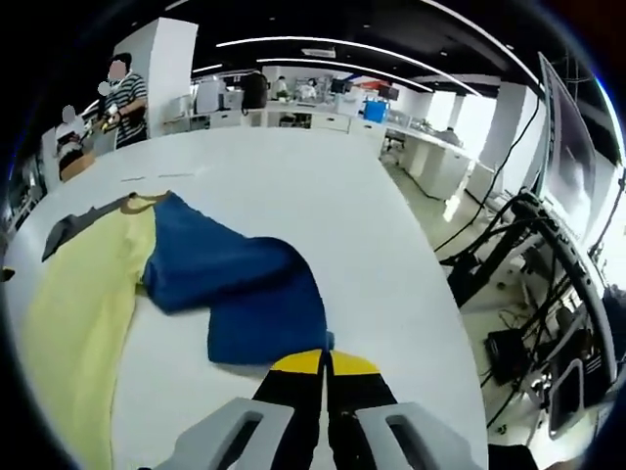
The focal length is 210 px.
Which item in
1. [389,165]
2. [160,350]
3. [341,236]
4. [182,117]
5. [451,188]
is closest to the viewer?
[160,350]

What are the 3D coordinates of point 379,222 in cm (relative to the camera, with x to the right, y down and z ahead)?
(9.0, -4.9, 31.5)

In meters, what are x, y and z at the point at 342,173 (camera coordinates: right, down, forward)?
(0.049, -0.185, 0.450)

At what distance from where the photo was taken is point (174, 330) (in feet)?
0.472

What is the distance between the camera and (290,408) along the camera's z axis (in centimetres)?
5.5

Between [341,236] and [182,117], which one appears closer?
[341,236]

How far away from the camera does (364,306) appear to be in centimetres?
19.7

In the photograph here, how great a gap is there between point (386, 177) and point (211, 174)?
1.366 ft

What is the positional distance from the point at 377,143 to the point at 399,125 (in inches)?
38.15

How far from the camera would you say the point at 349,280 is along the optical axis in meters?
0.220

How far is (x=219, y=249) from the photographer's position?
0.220 m

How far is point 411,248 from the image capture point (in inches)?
11.04

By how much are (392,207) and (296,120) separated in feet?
15.771

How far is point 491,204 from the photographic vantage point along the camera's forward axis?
205.9cm

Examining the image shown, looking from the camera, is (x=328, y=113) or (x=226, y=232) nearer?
(x=226, y=232)

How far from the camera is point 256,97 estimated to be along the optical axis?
5.412 feet

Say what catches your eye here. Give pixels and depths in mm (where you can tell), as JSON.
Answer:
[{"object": "blue sleeve", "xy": [245, 284], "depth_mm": 184}, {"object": "stand", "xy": [560, 235]}]

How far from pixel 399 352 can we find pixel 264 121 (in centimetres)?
321.7
